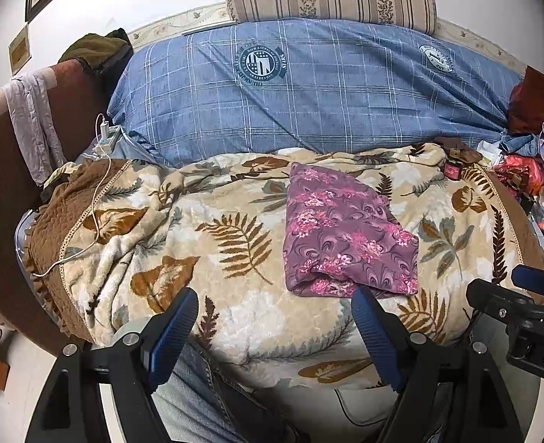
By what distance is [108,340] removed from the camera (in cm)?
32.7

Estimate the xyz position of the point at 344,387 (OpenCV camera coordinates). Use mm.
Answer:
(154, 353, 402)

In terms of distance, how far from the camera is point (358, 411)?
478mm

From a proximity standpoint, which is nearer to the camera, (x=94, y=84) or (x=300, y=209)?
(x=300, y=209)

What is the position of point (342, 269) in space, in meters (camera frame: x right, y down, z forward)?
(0.086, 0.058, 0.277)

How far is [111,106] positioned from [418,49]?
3.538 ft

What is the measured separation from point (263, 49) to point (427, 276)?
69.5cm

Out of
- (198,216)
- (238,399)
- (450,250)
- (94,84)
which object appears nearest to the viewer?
(238,399)

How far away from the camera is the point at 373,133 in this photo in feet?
2.011

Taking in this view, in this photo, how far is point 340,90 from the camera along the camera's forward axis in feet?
1.937

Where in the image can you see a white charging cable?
(93,213)

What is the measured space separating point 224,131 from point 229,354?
574 millimetres

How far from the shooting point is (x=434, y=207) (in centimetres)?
43.1

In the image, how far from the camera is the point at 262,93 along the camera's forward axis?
61.0 cm

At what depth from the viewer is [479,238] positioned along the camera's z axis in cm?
34.5

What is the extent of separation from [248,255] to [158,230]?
0.219 metres

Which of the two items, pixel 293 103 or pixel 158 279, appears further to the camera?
pixel 293 103

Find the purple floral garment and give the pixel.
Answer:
(347, 236)

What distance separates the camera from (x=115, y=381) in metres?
0.049
